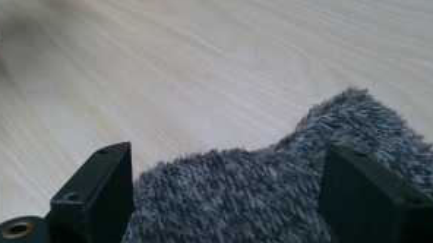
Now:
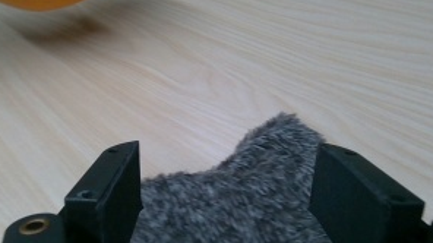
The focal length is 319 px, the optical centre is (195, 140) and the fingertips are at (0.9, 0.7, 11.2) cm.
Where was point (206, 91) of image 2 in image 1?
[254, 60]
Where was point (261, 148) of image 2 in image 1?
[327, 127]
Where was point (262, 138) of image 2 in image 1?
[330, 115]
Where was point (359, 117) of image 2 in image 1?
out of view
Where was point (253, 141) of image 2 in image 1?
[319, 118]
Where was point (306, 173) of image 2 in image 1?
[382, 159]
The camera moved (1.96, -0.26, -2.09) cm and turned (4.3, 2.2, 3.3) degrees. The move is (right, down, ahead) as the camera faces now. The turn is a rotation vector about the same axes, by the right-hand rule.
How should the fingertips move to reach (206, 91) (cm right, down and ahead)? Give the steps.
In image 1: (254, 60)
Lens distortion: small
Corrected for the turn = (254, 60) rotated by (-4.3, -2.2, -3.3) degrees = (237, 83)
Disparity in x = 237 − 206 = 31 px
Pixels from centre = 237 − 195 = 42 px
Depth = (focal length × move right − pixels from centre × move ahead) / disparity = (319 × 1.96 − 42 × (-2.09)) / 31 = (625.24 − (-87.78)) / 31 = 713.02 / 31 = 23.0 cm
Right of the camera = (x − centre x) × depth / focal length = (206 − 195) × 23.0 / 319 = 0.8 cm
Down from the camera = (y − centre y) × depth / focal length = (91 − 140) × 23.0 / 319 = -3.5 cm
Offset = (right, down, depth) − fingertips = (0.8, -3.5, 23.0) − (0.9, 0.7, 11.2) = (-0.1, -4.2, 11.8) cm
Would the fingertips close on that exact spot? no
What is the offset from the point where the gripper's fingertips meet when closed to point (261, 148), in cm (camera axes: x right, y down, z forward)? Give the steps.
In image 1: (327, 127)
Lens distortion: small
Corrected for the turn = (327, 127) rotated by (-4.3, -2.2, -3.3) degrees = (312, 144)
Disparity in x = 312 − 261 = 51 px
Pixels from centre = 312 − 195 = 117 px
Depth = (focal length × move right − pixels from centre × move ahead) / disparity = (319 × 1.96 − 117 × (-2.09)) / 51 = (625.24 − (-244.53)) / 51 = 869.77 / 51 = 17.1 cm
Right of the camera = (x − centre x) × depth / focal length = (261 − 195) × 17.1 / 319 = 3.5 cm
Down from the camera = (y − centre y) × depth / focal length = (148 − 140) × 17.1 / 319 = 0.4 cm
Offset = (right, down, depth) − fingertips = (3.5, 0.4, 17.1) − (0.9, 0.7, 11.2) = (2.6, -0.3, 5.9) cm
Would the fingertips close on that exact spot? no
